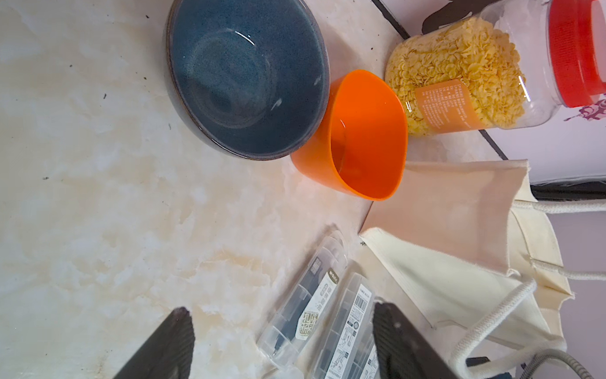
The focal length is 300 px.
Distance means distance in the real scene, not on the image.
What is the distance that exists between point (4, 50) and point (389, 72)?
39.1 cm

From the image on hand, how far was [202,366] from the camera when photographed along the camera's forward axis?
260 millimetres

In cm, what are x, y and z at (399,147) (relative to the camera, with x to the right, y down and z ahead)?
(10.1, -4.3, 32.0)

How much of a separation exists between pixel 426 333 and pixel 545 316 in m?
0.15

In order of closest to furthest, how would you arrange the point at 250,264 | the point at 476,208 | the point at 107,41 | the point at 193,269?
the point at 107,41, the point at 193,269, the point at 250,264, the point at 476,208

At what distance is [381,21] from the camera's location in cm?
40.7

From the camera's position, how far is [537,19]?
0.29 m

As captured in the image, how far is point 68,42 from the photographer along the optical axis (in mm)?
187

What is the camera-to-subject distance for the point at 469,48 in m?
0.33

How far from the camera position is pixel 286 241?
12.38 inches

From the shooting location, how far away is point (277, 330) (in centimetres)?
29.8

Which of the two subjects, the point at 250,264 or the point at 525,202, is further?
the point at 525,202

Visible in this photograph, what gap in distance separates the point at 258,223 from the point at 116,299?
0.422 feet

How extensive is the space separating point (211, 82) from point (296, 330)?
234 millimetres

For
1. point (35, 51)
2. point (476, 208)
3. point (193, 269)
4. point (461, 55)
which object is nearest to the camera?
point (35, 51)

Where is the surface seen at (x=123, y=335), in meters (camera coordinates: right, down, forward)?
(-0.134, 0.100, 0.220)

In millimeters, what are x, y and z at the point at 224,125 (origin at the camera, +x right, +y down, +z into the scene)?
(-69, -53, 250)

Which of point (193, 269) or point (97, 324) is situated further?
point (193, 269)

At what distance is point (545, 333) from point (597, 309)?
52.0 cm

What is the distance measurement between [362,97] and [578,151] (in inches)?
25.88

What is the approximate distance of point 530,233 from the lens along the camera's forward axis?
15.66 inches

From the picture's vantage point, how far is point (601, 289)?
716 millimetres

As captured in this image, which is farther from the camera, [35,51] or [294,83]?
[294,83]
